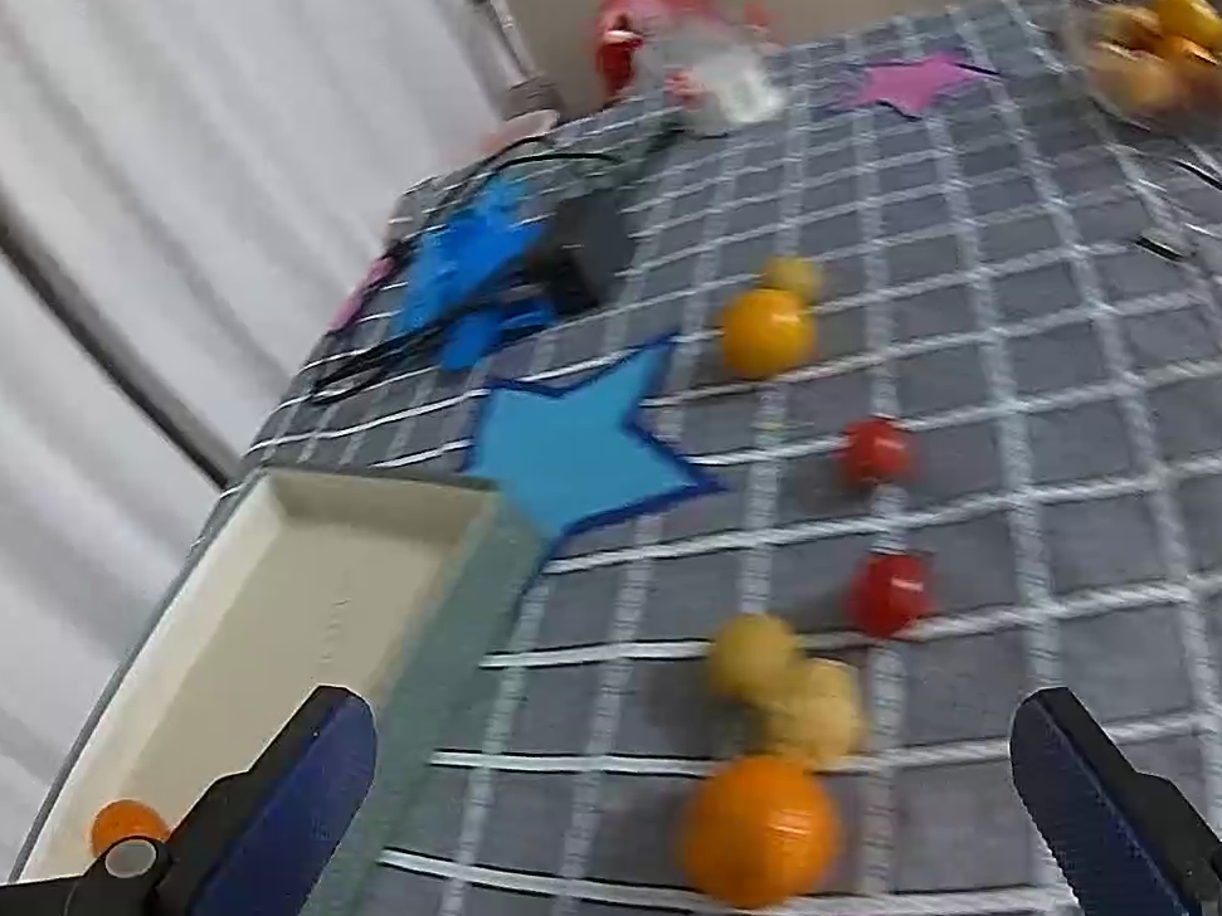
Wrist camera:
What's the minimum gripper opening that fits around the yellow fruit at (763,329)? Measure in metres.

Best guess: 0.036 metres.

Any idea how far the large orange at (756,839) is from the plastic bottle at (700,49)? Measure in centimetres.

Straight line: 45.9 centimetres.

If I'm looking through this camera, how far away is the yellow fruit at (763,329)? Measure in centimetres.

Around 28.5 centimetres.

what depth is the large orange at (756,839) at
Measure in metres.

The depth is 0.156 metres.

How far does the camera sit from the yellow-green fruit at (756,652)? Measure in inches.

I'd say 7.8 inches.

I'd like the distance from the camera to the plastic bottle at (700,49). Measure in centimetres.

Maybe 44.9 centimetres.

